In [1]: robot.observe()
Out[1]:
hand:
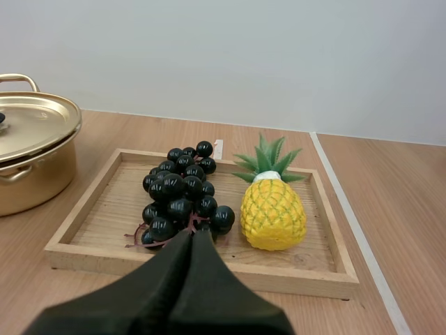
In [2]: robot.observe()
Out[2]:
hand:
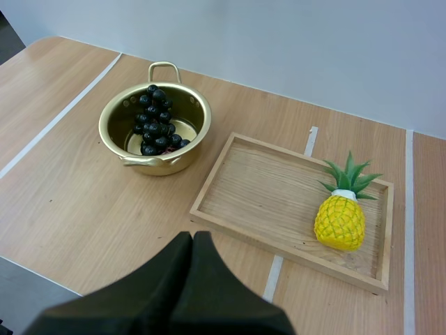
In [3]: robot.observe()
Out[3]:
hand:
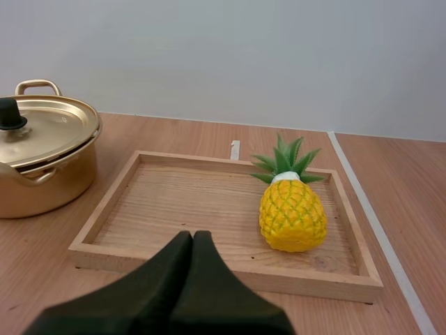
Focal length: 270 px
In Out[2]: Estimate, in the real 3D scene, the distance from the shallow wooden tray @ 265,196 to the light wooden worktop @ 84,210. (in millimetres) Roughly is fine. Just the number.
267

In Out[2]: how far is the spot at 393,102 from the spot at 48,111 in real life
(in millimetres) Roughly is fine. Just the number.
626

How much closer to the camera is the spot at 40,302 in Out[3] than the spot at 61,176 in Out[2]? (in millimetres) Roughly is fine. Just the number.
212

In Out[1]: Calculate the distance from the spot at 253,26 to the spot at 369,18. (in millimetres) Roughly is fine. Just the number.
165

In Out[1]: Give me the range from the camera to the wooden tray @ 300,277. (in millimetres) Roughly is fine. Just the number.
222

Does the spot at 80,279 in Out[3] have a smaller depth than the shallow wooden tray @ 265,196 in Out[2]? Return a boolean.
True

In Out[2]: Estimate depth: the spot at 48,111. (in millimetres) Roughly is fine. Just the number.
508

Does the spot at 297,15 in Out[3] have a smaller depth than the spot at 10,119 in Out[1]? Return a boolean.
False

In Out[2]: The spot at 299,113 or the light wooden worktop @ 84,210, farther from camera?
spot at 299,113

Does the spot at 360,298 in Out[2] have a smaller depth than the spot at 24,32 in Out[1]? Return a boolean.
True

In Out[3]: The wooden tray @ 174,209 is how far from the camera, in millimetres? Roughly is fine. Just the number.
295

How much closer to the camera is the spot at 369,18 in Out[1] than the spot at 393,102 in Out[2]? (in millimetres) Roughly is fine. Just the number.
84

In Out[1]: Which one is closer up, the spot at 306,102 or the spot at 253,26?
spot at 253,26

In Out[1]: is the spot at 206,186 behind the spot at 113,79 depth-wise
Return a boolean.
False

